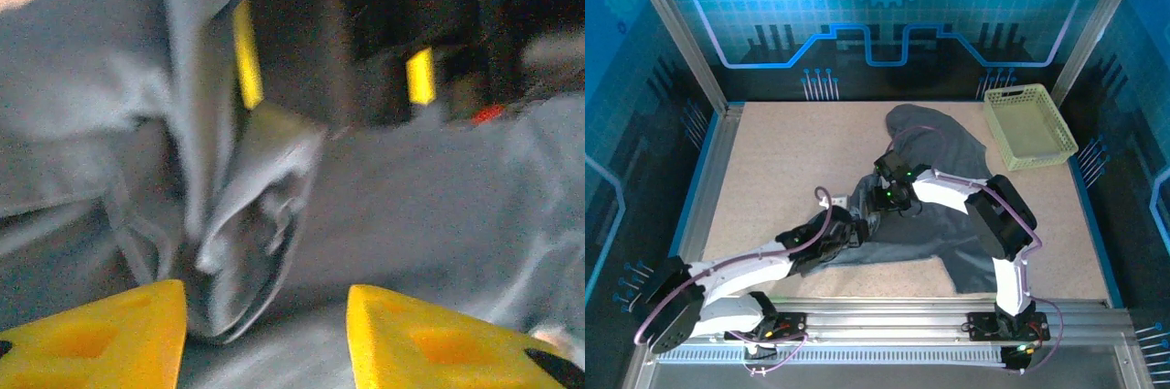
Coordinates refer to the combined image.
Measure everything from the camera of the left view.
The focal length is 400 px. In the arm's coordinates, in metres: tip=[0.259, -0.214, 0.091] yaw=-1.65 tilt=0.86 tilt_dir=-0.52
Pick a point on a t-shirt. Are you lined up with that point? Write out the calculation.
T-shirt: pixel (251, 221)
Spot straight below the gripper: (179, 292)
Gap right in the image ≈ 0.024 m
Gap up in the image ≈ 0.028 m
Image right, in the arm's axes = (cos(yaw), sin(yaw)) = (cos(-1.65), sin(-1.65)) = (-0.079, -0.997)
Image up, in the arm's axes = (-sin(yaw), cos(yaw)) = (0.997, -0.079)
Move = gap right × image right + gap up × image up = 0.024 × (-0.079, -0.997) + 0.028 × (0.997, -0.079) = (0.026, -0.026) m
Goal = tip + move = (0.259, -0.214) + (0.026, -0.026) = (0.285, -0.240) m
Distance to move = √(0.026² + (-0.026)²) = 0.037 m
Lined up (within 0.02 m)? 0.037 ≥ 0.02, so no
